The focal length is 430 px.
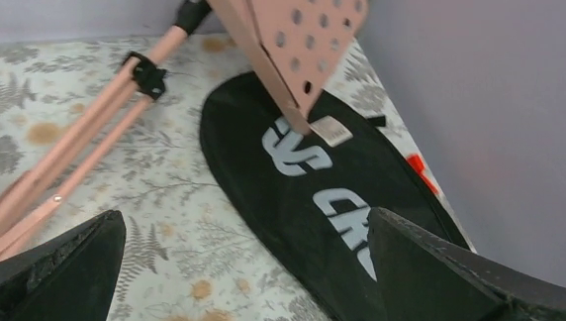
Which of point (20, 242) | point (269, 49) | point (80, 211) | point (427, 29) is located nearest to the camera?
point (20, 242)

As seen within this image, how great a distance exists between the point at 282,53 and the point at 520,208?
1.099ft

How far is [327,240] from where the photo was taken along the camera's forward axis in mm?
486

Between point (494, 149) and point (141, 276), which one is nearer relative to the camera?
point (141, 276)

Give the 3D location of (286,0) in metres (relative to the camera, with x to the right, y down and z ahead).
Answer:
(0.003, -0.200, 0.539)

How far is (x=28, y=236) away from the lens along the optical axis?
41.2 cm

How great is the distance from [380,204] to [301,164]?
0.366 ft

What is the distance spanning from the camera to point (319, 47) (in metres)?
0.610

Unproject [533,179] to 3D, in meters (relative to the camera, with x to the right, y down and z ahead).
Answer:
(0.275, 0.022, 0.492)

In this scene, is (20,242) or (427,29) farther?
(427,29)

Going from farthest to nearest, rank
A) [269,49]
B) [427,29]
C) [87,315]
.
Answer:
[427,29], [269,49], [87,315]

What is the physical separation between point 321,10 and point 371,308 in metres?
0.395

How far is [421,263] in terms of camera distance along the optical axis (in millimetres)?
107

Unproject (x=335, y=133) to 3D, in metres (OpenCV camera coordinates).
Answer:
(0.070, -0.036, 0.585)

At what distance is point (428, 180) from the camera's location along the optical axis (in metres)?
0.593

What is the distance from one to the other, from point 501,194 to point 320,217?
22.4cm

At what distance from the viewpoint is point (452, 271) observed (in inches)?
3.62

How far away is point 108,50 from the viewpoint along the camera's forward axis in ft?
2.097

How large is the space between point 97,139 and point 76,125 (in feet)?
0.412

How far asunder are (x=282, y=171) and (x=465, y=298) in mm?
468

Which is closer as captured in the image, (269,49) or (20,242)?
(20,242)

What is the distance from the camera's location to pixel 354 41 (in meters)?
0.750

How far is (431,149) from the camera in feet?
2.107
